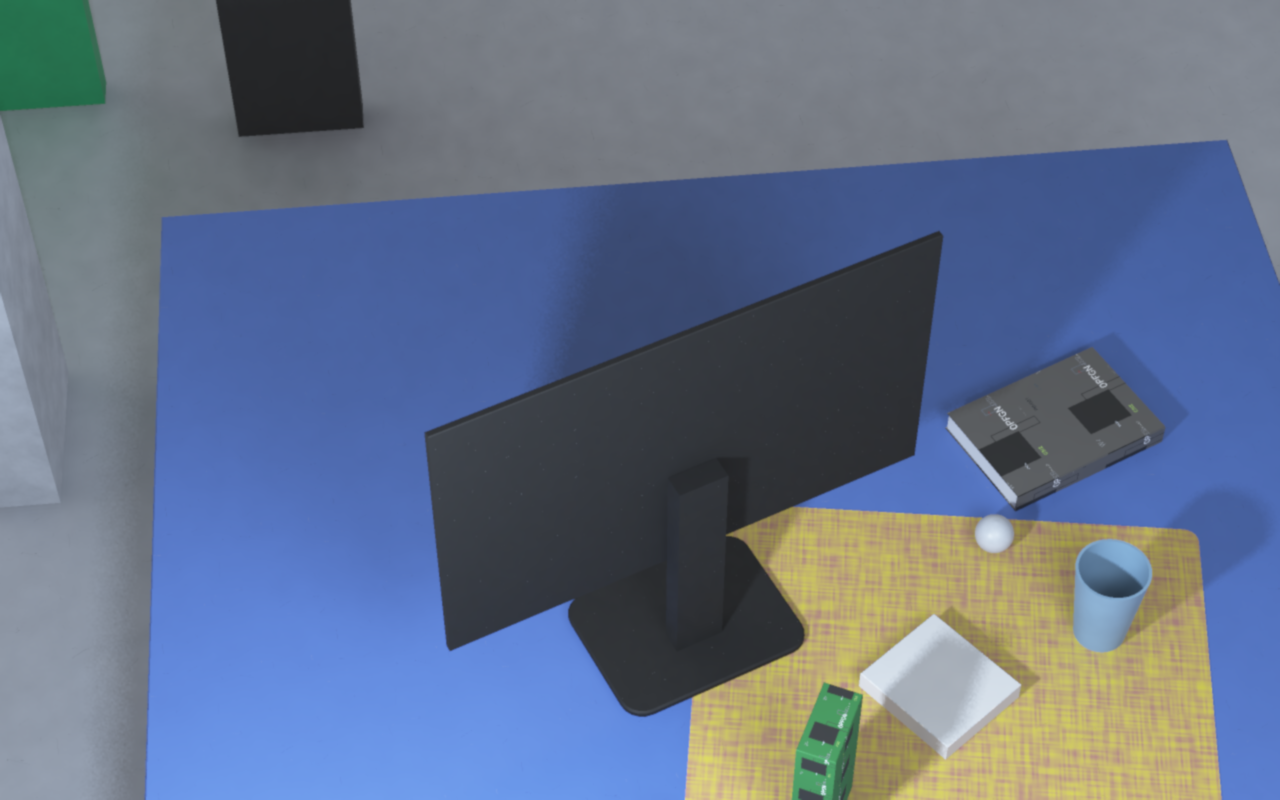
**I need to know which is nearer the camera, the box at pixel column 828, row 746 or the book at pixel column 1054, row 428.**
The box

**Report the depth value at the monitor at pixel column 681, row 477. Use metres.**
2.50 m

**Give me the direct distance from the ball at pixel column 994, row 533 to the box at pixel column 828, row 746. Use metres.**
0.44 m

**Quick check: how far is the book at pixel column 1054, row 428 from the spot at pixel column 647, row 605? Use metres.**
0.52 m

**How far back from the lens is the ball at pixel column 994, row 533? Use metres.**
2.75 m

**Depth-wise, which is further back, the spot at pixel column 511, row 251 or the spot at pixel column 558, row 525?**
The spot at pixel column 511, row 251

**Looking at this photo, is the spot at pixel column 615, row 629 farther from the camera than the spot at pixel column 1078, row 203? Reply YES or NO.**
NO

